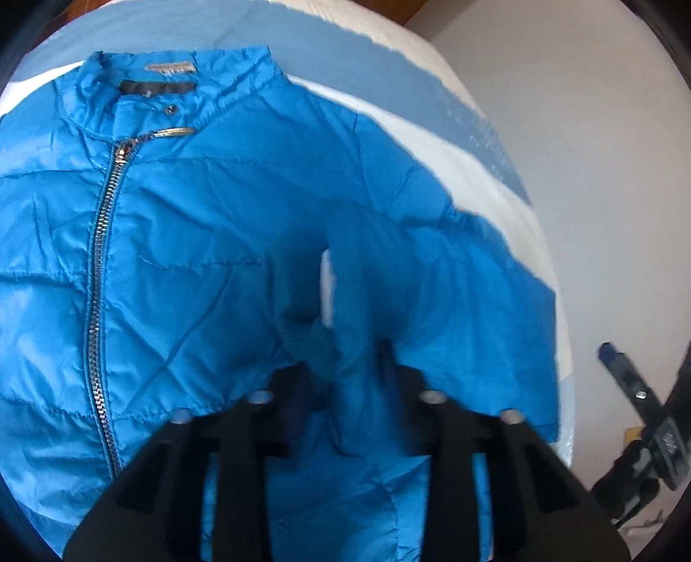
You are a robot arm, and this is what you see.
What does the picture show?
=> A bright blue quilted jacket with a metal zipper lies on a blue-and-white striped surface, with a dark two-fingered gripper reaching over its sleeve.
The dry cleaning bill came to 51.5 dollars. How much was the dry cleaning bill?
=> 51.5 dollars
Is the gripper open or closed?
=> It looks open.
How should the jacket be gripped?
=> Pinch a fold of the fabric gently and keep clear of the metal zipper so nothing snags.
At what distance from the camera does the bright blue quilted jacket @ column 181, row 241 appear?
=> It's roughly 0.093m from the lens.
